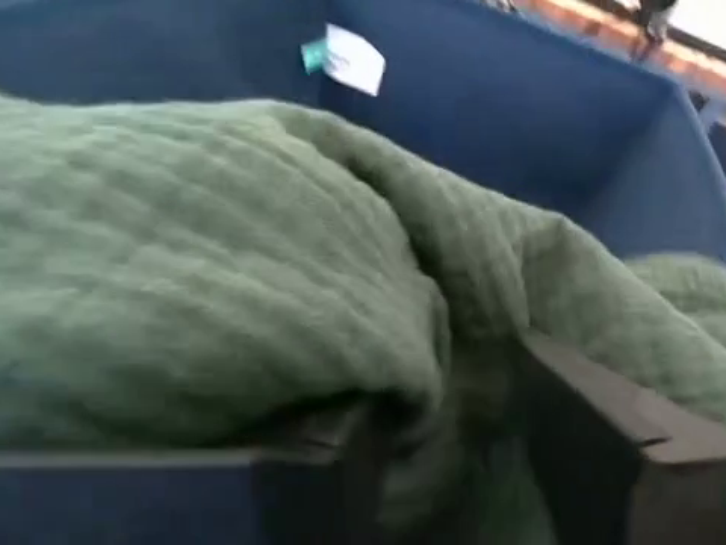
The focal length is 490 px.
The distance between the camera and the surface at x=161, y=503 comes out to 1.4 inches.
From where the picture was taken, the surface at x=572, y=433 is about 2.9 inches away.
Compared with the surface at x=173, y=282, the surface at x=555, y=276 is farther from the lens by 1.3 inches.
